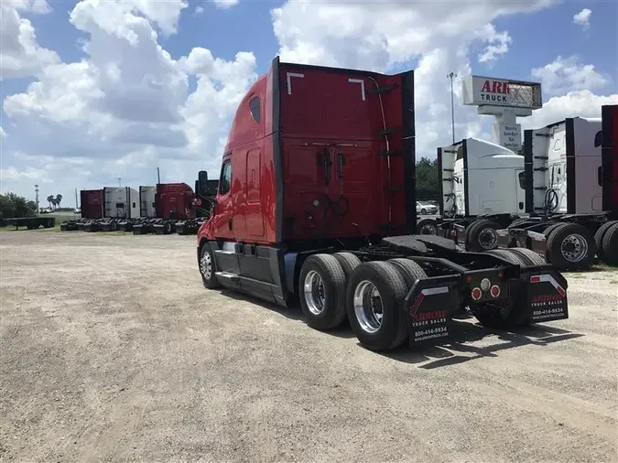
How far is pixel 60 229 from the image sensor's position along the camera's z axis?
47406 mm

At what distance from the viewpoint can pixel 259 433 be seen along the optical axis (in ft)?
12.5

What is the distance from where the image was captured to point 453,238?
1661cm

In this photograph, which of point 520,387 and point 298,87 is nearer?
point 520,387

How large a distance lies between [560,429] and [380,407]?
1.30 metres

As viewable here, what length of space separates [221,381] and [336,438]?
1685mm

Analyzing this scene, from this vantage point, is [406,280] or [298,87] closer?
[406,280]

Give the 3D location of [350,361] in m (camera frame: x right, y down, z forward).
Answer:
(0.43, 1.35, 5.45)

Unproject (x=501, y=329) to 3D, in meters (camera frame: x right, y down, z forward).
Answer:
(2.39, 1.22, 6.55)

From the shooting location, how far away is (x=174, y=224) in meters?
36.0

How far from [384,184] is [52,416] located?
602 cm

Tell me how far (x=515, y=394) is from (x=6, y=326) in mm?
7036

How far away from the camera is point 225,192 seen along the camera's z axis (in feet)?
32.4

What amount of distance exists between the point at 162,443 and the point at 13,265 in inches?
615

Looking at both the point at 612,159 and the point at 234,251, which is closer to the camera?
the point at 234,251

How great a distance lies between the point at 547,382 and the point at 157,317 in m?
5.60

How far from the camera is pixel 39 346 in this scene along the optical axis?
21.5 feet

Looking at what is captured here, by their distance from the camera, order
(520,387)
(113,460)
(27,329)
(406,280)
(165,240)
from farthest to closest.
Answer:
(165,240)
(27,329)
(406,280)
(520,387)
(113,460)

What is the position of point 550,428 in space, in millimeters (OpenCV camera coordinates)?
(1698, 1386, 3697)

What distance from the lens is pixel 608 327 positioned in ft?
21.6

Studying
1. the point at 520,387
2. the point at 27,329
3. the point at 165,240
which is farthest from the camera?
the point at 165,240

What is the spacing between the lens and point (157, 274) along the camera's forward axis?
13547mm

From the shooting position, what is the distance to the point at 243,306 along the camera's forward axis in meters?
8.90
